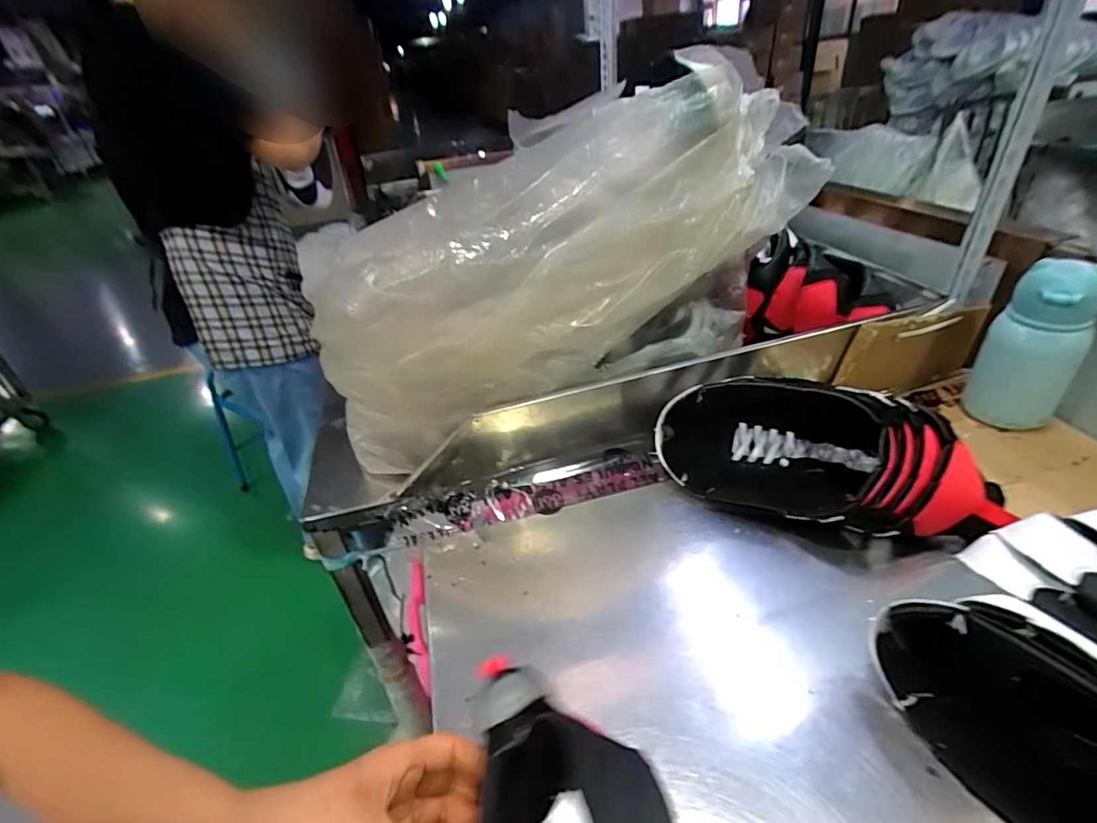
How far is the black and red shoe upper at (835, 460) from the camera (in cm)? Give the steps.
Endpoints: (654, 432), (1001, 489)
True span: about 34.2 cm
Span in the image = sqrt((1001 - 654)^2 + (489 - 432)^2) = 352 px
Focal length: about 520 px
Distance = focal length * true span / span in the image = 520 * 34.2 / 352 = 50.5 cm
